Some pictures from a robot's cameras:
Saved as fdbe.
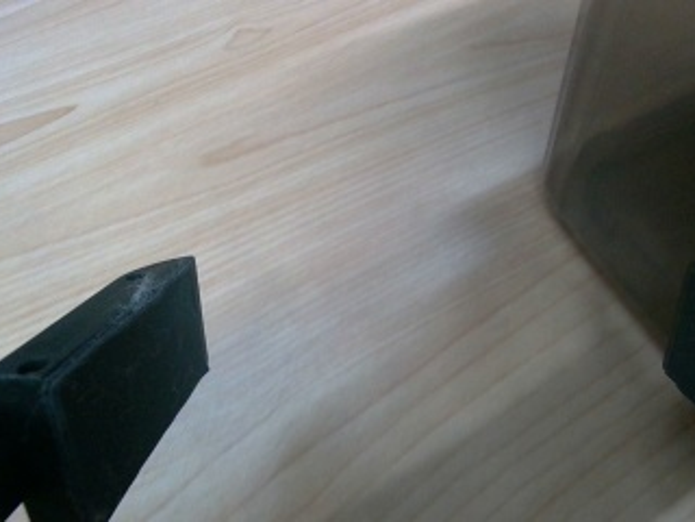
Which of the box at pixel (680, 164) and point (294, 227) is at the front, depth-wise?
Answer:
The box at pixel (680, 164), by the look of it.
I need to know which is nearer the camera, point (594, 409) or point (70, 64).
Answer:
Point (594, 409).
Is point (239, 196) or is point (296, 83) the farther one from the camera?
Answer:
I think point (296, 83).
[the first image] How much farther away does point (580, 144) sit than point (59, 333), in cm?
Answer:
6.3 centimetres, approximately.
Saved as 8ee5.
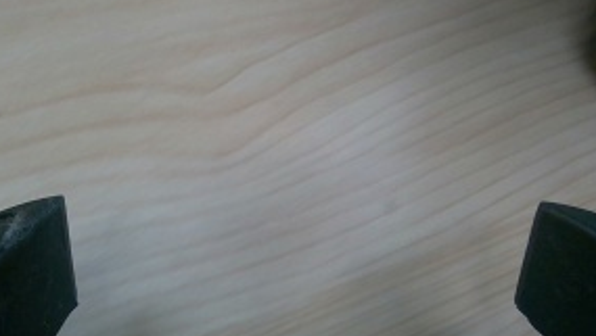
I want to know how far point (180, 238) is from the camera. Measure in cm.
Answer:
The camera is 12.1 centimetres from point (180, 238).
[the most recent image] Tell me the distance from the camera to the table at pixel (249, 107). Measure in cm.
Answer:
14.6 centimetres, roughly.
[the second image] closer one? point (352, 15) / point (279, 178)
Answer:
Point (279, 178) is in front.
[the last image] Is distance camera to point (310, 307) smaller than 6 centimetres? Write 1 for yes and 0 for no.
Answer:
0
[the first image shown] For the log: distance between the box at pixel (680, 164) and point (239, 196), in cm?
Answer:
Close to 13.0 centimetres.
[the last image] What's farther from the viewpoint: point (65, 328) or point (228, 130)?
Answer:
Point (228, 130) sits farther back.
